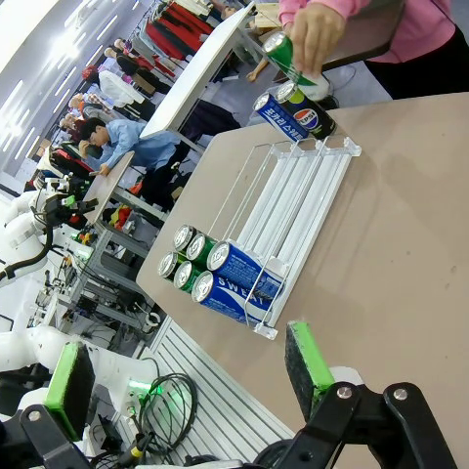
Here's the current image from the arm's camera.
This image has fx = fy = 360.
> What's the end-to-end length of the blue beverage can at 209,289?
about 12.7 centimetres
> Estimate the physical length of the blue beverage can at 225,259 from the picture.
about 13.7 centimetres
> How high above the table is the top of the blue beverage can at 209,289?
about 14.4 centimetres
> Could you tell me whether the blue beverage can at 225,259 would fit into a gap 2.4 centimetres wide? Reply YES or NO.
NO
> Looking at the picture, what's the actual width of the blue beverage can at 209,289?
about 5.1 centimetres
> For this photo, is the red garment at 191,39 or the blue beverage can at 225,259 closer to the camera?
the blue beverage can
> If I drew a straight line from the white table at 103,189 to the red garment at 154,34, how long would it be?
about 235.0 centimetres
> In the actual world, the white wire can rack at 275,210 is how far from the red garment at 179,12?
about 373.7 centimetres
